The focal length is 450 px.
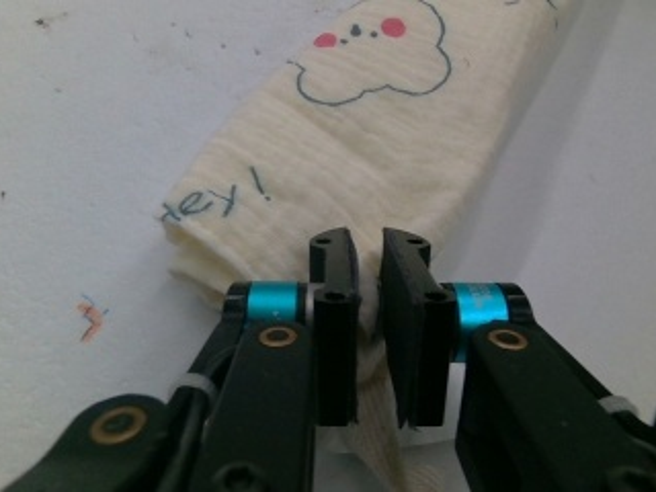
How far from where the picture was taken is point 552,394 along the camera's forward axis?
0.059 m

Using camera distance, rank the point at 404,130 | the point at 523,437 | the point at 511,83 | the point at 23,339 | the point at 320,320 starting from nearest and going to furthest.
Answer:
the point at 523,437 < the point at 320,320 < the point at 23,339 < the point at 404,130 < the point at 511,83

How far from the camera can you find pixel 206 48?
0.582 feet

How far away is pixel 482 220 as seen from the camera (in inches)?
5.54

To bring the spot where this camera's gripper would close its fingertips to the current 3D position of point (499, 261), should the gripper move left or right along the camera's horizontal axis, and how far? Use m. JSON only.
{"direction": "right", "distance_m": 0.044}

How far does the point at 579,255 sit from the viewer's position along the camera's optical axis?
0.459ft

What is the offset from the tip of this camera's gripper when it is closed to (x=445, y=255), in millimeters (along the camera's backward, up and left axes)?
(-10, 5, -24)

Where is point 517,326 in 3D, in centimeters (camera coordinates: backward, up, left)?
(-7.4, -1.3, -3.1)

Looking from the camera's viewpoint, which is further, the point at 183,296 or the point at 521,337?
the point at 183,296

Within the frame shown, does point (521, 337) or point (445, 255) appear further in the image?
point (445, 255)

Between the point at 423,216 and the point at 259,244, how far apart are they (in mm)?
47

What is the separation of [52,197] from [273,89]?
0.076 meters

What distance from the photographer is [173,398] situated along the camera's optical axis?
6.1 cm

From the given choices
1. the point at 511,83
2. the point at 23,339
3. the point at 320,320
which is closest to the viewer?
the point at 320,320

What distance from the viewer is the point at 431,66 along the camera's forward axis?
156 millimetres

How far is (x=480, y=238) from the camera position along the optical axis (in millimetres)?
137

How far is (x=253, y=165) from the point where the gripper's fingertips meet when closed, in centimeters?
4.0

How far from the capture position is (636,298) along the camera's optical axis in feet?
0.438

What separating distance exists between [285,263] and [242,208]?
0.058 feet

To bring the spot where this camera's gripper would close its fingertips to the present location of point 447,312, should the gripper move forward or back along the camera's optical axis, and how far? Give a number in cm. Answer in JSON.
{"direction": "back", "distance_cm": 3.8}

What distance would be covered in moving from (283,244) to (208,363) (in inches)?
1.57

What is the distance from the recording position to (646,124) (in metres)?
0.175

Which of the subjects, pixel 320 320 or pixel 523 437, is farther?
pixel 320 320

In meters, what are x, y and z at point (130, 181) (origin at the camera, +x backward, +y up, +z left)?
(-0.140, 0.021, 0.063)

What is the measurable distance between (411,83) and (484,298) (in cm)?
9.3

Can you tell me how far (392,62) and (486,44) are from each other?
1.63 inches

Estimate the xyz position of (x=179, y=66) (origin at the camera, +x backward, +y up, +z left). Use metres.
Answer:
(-0.170, 0.069, 0.057)
